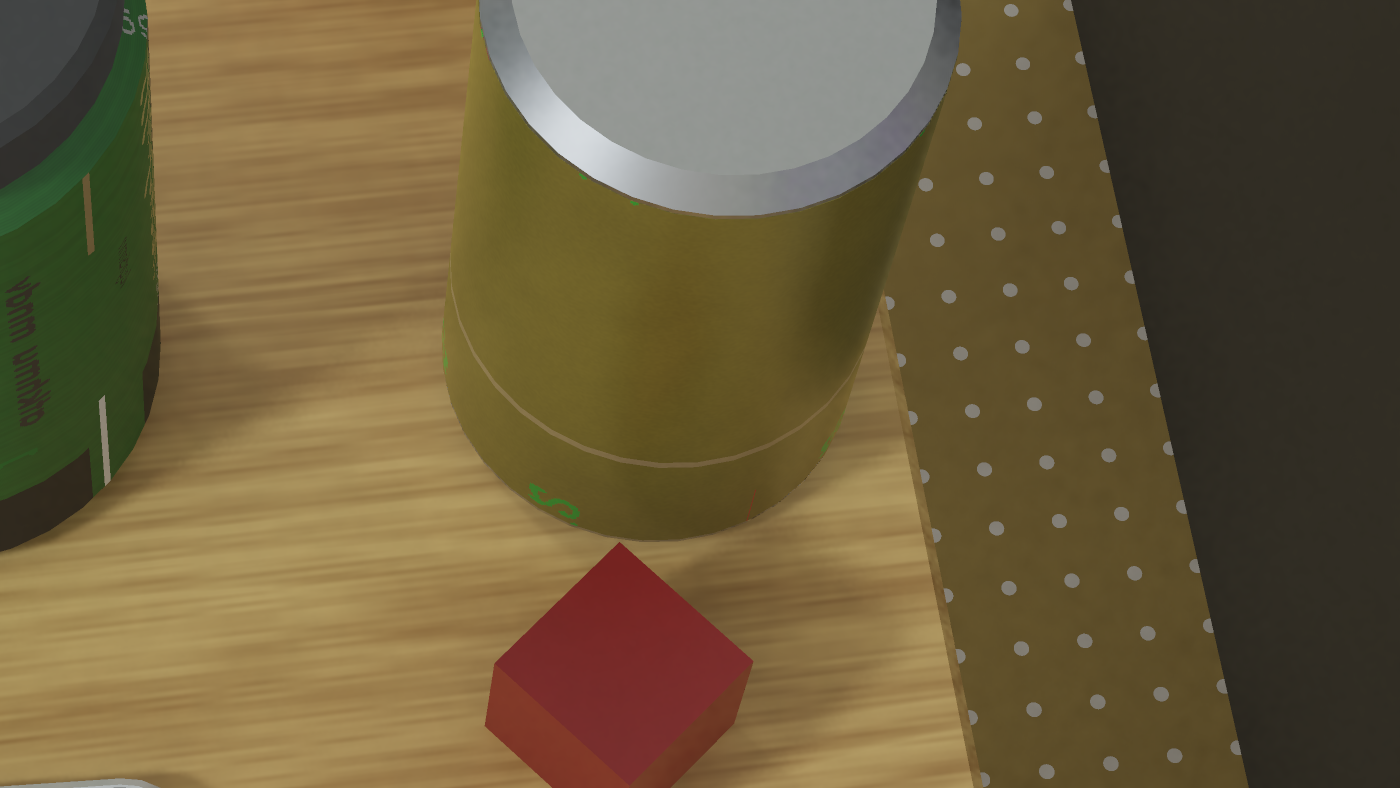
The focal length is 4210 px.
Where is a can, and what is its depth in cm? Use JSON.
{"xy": [678, 243], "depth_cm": 56.6}
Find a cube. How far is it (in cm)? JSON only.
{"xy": [617, 683], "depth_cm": 62.6}
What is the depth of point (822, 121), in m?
0.561
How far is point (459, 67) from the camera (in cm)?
69.8
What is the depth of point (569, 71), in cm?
56.0
